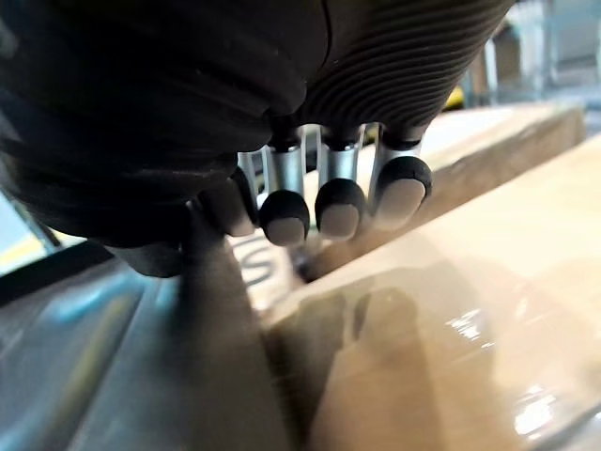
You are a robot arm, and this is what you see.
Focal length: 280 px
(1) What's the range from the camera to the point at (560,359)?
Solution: around 2.8 in
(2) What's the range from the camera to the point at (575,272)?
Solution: around 3.6 in
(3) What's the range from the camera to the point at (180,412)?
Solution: around 3.2 in
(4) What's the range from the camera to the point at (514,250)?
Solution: around 4.3 in
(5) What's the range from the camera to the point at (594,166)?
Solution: around 5.6 in
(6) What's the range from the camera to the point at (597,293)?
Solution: around 3.3 in
